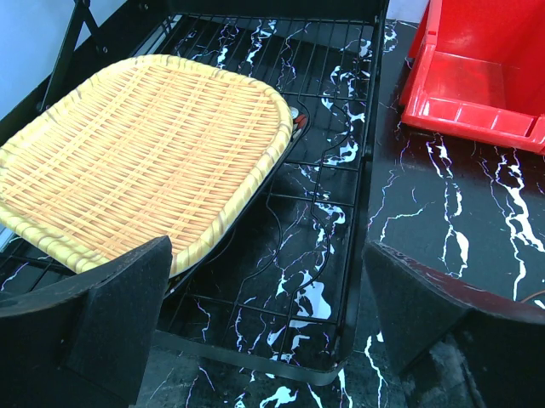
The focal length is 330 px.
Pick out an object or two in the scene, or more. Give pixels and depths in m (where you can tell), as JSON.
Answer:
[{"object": "flat black wire rack", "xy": [341, 212]}, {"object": "woven tray", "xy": [145, 153], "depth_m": 0.262}]

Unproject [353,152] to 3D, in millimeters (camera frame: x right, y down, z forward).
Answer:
(75, -51, 312)

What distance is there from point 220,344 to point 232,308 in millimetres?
25

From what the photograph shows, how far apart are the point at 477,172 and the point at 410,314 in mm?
251

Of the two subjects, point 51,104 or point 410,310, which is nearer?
point 410,310

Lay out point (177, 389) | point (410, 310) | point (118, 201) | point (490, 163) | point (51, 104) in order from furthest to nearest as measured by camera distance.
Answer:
1. point (490, 163)
2. point (51, 104)
3. point (118, 201)
4. point (177, 389)
5. point (410, 310)

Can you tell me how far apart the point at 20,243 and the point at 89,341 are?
0.227m

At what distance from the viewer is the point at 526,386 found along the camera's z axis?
0.061 metres

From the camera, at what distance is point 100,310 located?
0.086 meters

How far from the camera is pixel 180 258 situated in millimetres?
192

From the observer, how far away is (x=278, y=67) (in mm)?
386

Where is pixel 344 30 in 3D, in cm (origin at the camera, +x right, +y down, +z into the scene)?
(9.3, -23.3, 43.3)

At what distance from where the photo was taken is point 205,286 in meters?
0.237

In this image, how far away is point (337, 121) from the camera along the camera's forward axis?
335 millimetres

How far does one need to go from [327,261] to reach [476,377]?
0.178 meters

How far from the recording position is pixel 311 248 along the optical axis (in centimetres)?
25.6

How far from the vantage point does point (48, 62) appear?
0.980ft

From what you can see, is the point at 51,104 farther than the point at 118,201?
Yes
